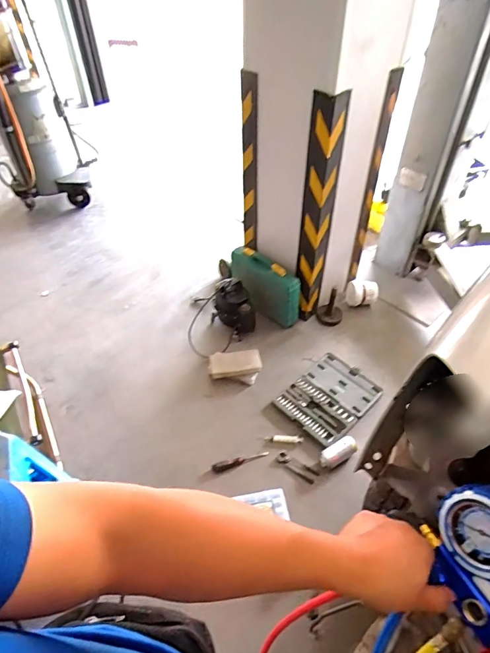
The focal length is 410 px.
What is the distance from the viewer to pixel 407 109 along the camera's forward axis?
234.0cm

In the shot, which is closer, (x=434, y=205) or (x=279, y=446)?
(x=279, y=446)

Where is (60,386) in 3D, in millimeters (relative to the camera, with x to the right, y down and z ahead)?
(-842, 273, 1876)

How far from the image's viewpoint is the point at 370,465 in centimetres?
60.4

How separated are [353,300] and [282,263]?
49.6cm

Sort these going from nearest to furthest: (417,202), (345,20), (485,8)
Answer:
(345,20)
(485,8)
(417,202)

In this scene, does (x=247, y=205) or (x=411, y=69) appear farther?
(x=411, y=69)

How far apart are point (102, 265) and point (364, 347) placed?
67.14 inches

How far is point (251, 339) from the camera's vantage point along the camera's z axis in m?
2.000

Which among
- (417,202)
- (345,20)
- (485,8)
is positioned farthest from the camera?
(417,202)

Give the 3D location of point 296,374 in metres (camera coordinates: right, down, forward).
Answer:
(0.230, 0.212, 1.822)

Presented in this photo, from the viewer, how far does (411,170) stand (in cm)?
201.9

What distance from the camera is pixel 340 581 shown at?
36.0 cm

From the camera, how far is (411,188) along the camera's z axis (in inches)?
80.83

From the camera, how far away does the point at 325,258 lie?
1.846 m

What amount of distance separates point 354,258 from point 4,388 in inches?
65.47

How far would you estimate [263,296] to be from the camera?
74.72 inches

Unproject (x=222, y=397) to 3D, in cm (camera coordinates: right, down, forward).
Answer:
(-9.8, 30.6, 177.1)

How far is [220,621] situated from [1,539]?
121.7cm

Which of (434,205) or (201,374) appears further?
(434,205)

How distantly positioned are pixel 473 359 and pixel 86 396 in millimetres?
1658

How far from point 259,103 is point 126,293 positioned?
1.213 meters

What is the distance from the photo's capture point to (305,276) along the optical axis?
6.236 feet
